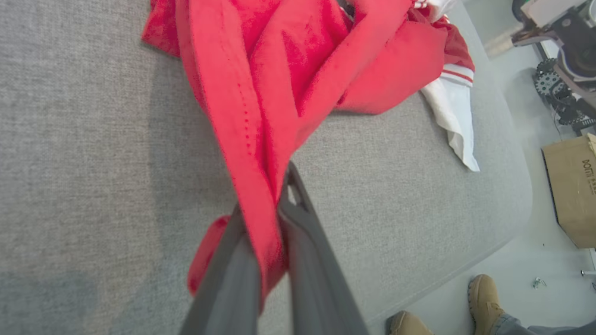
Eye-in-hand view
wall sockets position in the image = Wall sockets not visible.
can see the cardboard box = YES.
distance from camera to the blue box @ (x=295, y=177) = Not in frame.
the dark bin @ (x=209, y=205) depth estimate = Dark bin not visible.
the surface at (x=93, y=278) depth (from camera) = 104 millimetres.
